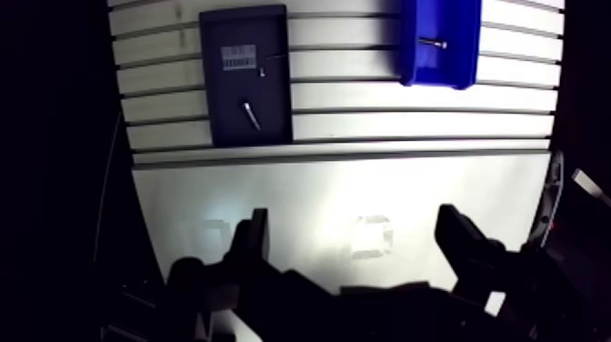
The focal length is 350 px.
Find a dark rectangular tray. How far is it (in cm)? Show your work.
Pixel: (272, 123)
Edges: (204, 78), (289, 74)
Size in pixels = sqrt((289 - 204)^2 + (78 - 74)^2) = 85 px
True size ≈ 12.8 cm
Distance = focal length * true size / size in pixels = 350 * 12.8 / 85 = 52.7 cm
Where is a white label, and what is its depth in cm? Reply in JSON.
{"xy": [238, 58], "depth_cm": 49.8}
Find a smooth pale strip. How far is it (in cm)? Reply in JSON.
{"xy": [300, 196], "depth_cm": 59.0}
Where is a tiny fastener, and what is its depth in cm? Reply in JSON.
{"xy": [262, 71], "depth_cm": 50.5}
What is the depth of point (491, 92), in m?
0.519
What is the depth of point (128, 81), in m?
0.515
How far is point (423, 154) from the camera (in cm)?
56.5
